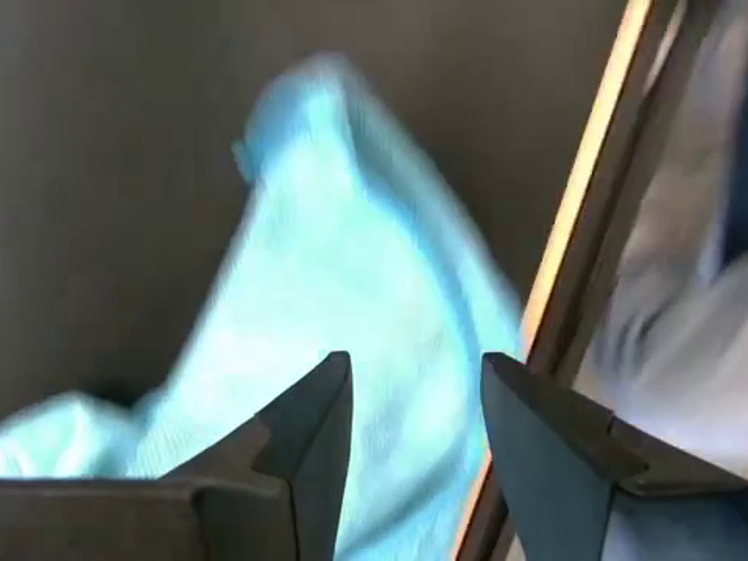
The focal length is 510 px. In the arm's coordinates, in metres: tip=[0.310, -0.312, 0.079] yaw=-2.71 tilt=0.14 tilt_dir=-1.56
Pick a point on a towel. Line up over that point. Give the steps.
Towel: at (321, 281)
Where the gripper would land: (391, 296)
Error right in the image ≈ -0.024 m
Error up in the image ≈ 0.005 m
Image right, in the arm's axes = (cos(yaw), sin(yaw)) = (cos(-2.71), sin(-2.71)) = (-0.908, -0.418)
Image up, in the arm's axes = (-sin(yaw), cos(yaw)) = (0.418, -0.908)
Move = error right · image right + error up · image up = -0.024 · (-0.908, -0.418) + 0.005 · (0.418, -0.908) = (0.024, 0.005) m
Target = tip + move = (0.310, -0.312) + (0.024, 0.005) = (0.334, -0.307) m
Length of the move = √(0.024² + 0.005²) = 0.025 m
Lined up already (within 0.02 m)? 0.025 ≥ 0.02, so no
